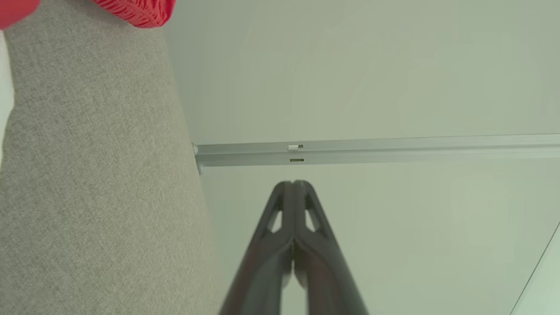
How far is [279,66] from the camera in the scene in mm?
652

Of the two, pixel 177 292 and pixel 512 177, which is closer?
pixel 177 292

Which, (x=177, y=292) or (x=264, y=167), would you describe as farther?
(x=264, y=167)

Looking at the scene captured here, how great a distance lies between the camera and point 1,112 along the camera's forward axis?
134 mm

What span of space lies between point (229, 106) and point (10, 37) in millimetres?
571

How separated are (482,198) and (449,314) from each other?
0.485m

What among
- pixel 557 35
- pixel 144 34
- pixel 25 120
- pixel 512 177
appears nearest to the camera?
pixel 25 120

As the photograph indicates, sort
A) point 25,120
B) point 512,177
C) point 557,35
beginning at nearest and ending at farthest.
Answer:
1. point 25,120
2. point 557,35
3. point 512,177

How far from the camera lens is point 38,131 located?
0.534 ft

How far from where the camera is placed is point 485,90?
2.059 ft

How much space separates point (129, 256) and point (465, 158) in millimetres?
722

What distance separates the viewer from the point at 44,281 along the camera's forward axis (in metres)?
0.159

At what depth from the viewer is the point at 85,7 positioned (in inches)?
8.11

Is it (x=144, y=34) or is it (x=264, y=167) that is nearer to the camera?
(x=144, y=34)

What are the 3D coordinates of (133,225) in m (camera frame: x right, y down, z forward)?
(-0.112, 0.052, 0.246)

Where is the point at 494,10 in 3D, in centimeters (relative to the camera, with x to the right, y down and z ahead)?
(37.4, -25.6, 55.5)

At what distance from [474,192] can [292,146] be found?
464mm

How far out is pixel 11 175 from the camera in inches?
5.73

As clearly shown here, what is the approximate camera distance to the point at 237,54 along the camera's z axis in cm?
64.6

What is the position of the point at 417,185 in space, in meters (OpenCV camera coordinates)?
(0.341, 0.068, 0.783)

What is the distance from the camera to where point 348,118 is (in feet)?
2.294

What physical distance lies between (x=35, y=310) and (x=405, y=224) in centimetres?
84.3

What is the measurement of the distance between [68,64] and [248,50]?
483 millimetres
